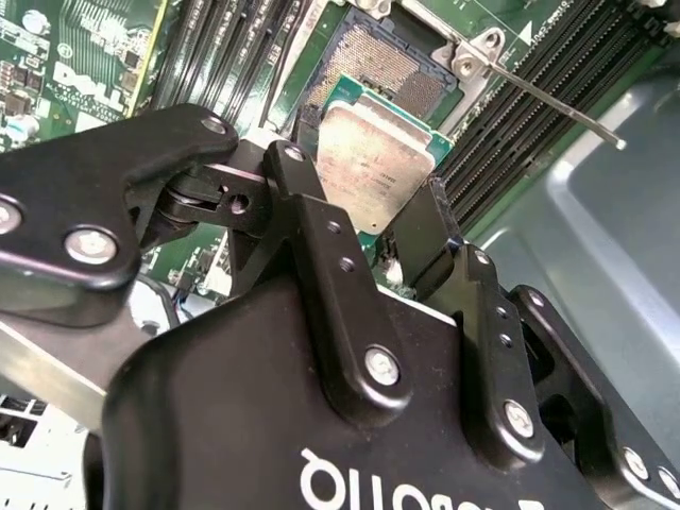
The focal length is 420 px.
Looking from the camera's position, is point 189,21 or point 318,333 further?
point 189,21

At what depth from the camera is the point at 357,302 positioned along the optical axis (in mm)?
77

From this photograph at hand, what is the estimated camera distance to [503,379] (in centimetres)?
8.1

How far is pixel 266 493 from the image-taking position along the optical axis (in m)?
0.05

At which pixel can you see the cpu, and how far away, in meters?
(373, 170), 0.152 meters

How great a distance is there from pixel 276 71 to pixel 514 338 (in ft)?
0.43

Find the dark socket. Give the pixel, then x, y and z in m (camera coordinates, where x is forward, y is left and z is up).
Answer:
(381, 61), at (0.162, -0.017, 0.074)

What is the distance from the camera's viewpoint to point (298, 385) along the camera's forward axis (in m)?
0.07

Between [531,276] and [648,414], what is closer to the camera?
[648,414]

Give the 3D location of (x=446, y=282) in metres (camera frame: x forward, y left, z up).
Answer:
(0.122, -0.032, -0.008)

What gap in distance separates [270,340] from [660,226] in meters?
0.15

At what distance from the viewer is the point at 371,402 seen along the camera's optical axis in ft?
0.20

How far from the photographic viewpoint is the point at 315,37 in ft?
0.52

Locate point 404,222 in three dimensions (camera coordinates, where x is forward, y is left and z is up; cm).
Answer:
(15.9, -2.5, 1.2)

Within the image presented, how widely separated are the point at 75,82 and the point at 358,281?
0.16 meters

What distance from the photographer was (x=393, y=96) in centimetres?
17.2

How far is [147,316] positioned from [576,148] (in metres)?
0.27

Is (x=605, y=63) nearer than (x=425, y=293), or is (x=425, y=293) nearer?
(x=425, y=293)

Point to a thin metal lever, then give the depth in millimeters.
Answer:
(553, 101), 133 millimeters

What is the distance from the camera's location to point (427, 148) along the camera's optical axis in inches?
5.90
